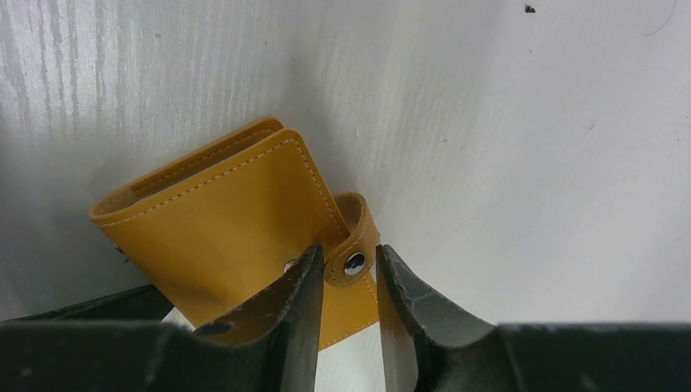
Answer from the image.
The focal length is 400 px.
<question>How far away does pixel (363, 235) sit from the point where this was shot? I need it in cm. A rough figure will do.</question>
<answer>Maybe 15 centimetres.</answer>
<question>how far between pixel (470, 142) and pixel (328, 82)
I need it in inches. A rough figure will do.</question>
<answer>The distance is about 3 inches.</answer>
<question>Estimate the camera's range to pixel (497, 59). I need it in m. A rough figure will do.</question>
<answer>I'd estimate 0.16 metres.</answer>
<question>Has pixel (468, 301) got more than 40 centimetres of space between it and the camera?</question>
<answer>No.</answer>
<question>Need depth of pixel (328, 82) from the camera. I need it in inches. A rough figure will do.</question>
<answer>Estimated at 6 inches.</answer>
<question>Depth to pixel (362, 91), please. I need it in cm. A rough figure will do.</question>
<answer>Close to 15 centimetres.</answer>
